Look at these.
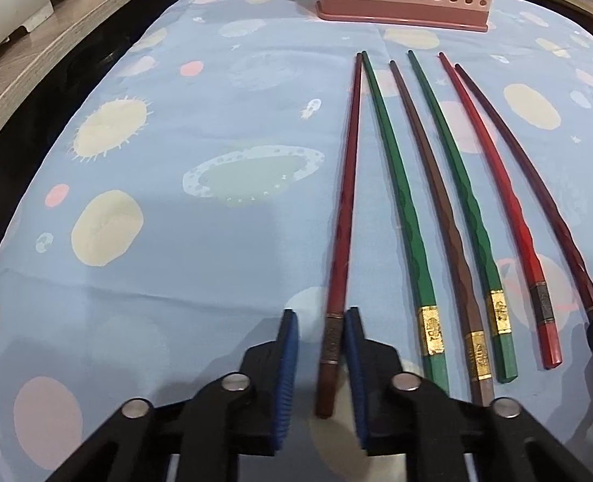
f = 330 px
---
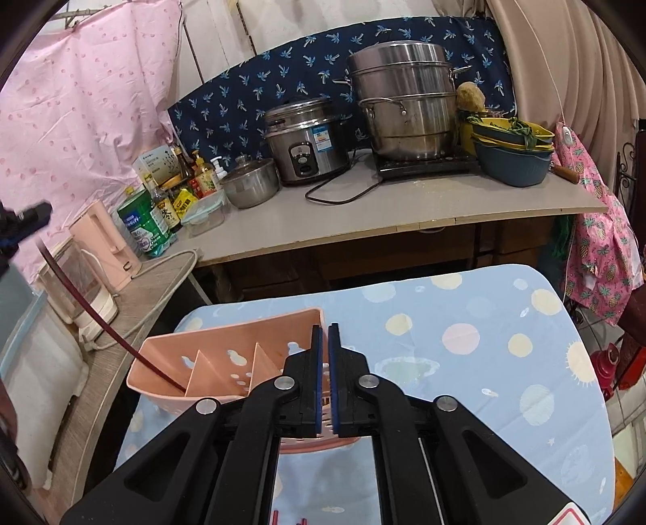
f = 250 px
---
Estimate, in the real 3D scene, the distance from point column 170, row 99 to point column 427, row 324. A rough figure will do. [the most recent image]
Best guess: 52 in.

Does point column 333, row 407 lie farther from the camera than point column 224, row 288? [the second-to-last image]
No

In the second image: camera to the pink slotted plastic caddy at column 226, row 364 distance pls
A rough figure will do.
It's 8 in away.

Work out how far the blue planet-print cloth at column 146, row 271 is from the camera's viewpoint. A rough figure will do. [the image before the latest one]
Close to 6 in.

